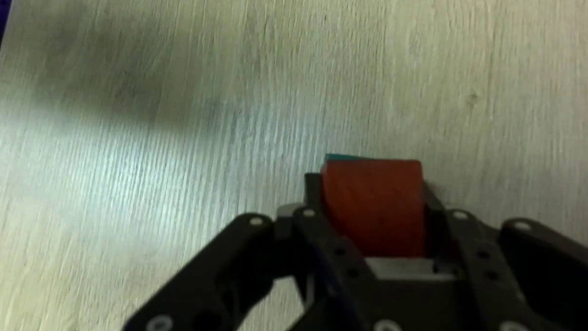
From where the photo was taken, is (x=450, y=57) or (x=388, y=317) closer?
(x=388, y=317)

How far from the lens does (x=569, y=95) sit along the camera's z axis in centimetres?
23.2

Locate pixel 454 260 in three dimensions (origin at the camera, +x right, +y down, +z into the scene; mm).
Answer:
(48, 28, 106)

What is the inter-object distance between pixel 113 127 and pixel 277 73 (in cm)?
13.6

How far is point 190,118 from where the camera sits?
0.880ft

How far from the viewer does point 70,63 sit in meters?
0.289

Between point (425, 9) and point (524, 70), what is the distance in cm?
7.7

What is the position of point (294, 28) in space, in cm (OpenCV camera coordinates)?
(0.0, -10.2, 26.4)

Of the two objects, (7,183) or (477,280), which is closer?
(477,280)

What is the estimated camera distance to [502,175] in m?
0.232

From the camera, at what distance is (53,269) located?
0.886 feet

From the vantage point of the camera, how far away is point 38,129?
0.286m

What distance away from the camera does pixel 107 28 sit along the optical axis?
0.287 metres

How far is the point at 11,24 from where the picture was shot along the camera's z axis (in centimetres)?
30.1

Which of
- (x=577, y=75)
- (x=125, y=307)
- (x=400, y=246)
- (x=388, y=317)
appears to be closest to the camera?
(x=388, y=317)

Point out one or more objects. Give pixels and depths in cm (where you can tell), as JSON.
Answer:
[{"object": "orange block", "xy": [376, 208], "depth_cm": 14.6}, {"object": "green block", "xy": [341, 157]}]

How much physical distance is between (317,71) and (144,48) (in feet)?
0.459
